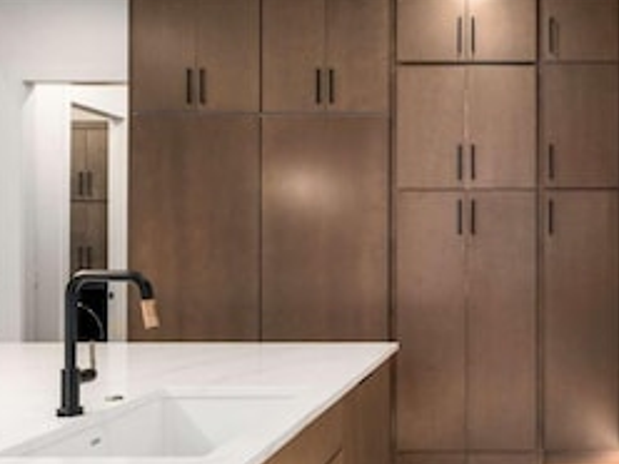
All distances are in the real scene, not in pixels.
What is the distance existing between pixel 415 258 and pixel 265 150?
1.01 m

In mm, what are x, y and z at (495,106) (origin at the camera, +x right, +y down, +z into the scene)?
(1012, -686, 4014)

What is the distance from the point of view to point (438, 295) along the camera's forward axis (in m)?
4.08

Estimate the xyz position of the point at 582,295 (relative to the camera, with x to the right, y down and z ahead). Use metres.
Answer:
(1.48, 0.35, 3.89)

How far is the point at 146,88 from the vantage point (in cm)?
451

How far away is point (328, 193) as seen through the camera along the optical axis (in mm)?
4258

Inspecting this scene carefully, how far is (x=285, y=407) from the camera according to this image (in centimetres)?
180

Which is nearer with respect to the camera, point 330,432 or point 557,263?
point 330,432

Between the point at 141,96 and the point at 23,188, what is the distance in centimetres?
108

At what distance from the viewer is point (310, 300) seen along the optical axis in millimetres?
4265

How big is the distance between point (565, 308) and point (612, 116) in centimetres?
108

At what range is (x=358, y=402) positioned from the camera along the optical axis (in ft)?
8.00

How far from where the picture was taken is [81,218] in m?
5.55

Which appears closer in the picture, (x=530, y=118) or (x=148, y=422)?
(x=148, y=422)

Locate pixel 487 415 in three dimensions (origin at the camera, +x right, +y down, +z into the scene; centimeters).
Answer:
(97, 100, 400)

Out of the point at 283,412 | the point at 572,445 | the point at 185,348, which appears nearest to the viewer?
the point at 283,412

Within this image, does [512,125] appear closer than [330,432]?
No

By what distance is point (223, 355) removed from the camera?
2740mm

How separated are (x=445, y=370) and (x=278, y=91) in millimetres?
1782

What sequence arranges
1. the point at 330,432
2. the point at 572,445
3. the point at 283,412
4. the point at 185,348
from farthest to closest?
1. the point at 572,445
2. the point at 185,348
3. the point at 330,432
4. the point at 283,412

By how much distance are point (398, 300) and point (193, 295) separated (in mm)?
1125

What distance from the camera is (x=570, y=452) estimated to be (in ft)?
12.7

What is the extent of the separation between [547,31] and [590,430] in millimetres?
2186
